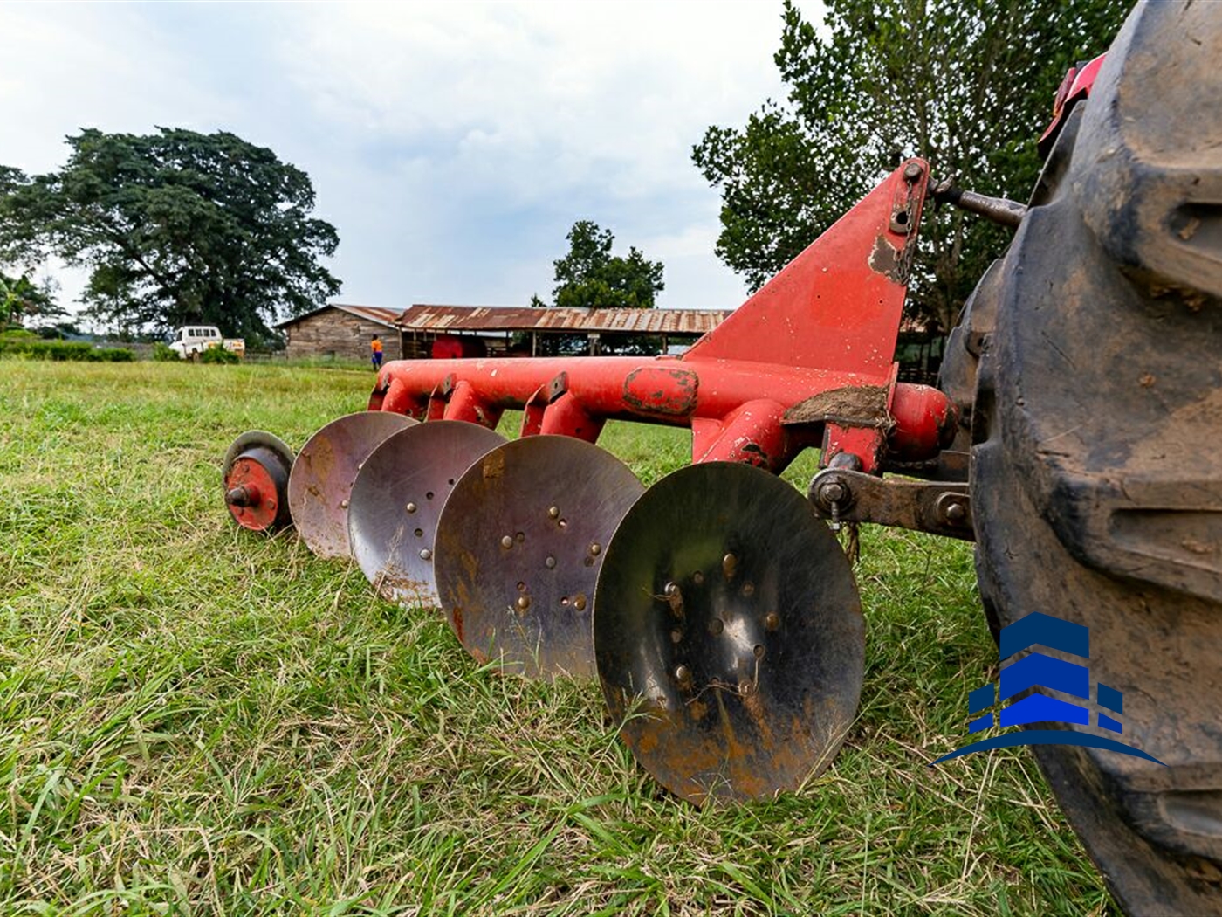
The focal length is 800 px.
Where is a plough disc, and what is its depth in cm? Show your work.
Pixel: (729, 633)
Endpoints: (706, 465), (748, 797)
Apparent size = √((748 - 706)² + (797 - 465)²) = 335 px
Actual size ≈ 65.0 cm
Distance from the camera = focal length × actual size / apparent size = 800 × 65.0 / 335 = 155.2 cm
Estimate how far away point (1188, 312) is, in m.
1.236
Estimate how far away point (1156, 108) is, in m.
1.243
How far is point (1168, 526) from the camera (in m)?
1.231
